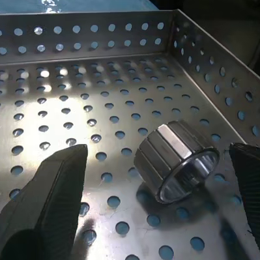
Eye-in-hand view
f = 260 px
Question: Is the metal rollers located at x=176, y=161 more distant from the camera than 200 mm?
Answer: No

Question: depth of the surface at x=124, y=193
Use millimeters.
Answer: 128 mm

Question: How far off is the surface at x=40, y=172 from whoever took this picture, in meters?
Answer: 0.076 m

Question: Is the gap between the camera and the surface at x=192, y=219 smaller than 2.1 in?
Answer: No

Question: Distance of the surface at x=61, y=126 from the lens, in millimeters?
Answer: 161 mm

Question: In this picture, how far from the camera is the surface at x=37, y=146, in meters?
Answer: 0.148 m

